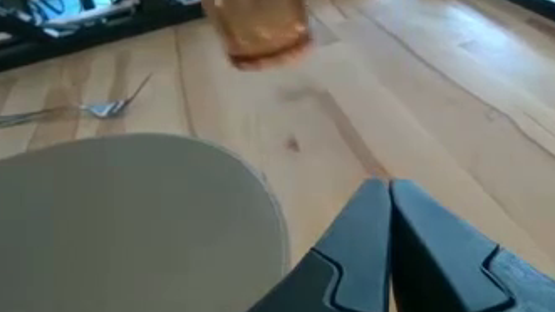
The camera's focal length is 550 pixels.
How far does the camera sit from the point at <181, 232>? Approximately 357 millimetres.
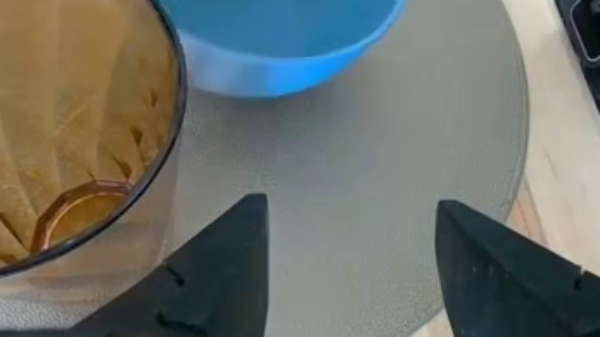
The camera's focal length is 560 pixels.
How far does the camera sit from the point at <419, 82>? Approximately 332 millimetres.
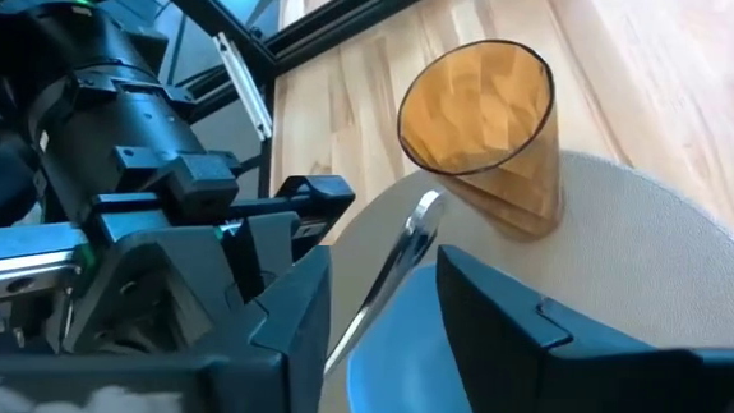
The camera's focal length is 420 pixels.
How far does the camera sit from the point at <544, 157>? Approximately 229 millimetres.
